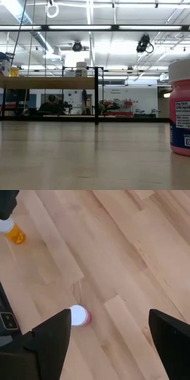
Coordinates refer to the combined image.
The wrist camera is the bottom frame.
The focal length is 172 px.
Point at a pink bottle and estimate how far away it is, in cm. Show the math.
Pixel: (79, 316)
Edges: (80, 305), (80, 325)
Size in pixels = 325 − 305 = 20 px
Actual size ≈ 3.8 cm
Distance from the camera = focal length × actual size / size in pixels = 172 × 3.8 / 20 = 32.7 cm
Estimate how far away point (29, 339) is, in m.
0.066
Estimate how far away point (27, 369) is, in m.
0.052
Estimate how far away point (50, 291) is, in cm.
41.8
